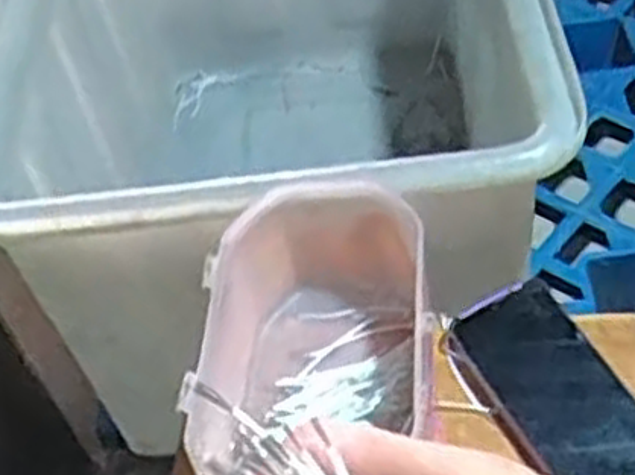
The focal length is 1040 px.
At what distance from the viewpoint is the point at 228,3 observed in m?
1.38

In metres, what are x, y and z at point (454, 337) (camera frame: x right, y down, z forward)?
(0.094, 0.069, 0.713)

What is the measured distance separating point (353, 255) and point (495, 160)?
0.403ft

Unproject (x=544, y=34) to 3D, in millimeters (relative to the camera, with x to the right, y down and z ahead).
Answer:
(172, -155, 769)

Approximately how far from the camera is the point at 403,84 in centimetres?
131.3

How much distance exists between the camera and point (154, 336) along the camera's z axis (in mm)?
855

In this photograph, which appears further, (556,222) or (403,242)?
(556,222)

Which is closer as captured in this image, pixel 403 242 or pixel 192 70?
pixel 403 242

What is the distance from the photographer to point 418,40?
51.65 inches

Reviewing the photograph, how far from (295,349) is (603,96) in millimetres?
655

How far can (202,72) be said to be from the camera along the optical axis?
55.90 inches

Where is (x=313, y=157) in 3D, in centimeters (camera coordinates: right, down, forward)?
(-0.4, -9.9, 128.5)

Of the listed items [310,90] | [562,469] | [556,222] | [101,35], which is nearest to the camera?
[562,469]

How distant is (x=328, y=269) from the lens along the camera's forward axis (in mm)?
758

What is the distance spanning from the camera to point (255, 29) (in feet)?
4.60

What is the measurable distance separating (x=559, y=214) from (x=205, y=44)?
551 millimetres

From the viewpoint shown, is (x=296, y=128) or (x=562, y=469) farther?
(x=296, y=128)

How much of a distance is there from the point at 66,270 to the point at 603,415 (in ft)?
1.36

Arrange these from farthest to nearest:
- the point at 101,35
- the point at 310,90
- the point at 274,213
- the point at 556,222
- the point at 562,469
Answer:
the point at 310,90 > the point at 556,222 > the point at 101,35 > the point at 274,213 > the point at 562,469

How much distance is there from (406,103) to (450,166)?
606 millimetres

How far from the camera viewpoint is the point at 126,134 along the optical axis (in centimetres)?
114.6

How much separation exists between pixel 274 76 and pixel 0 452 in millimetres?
562

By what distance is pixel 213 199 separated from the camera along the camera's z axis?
717 millimetres
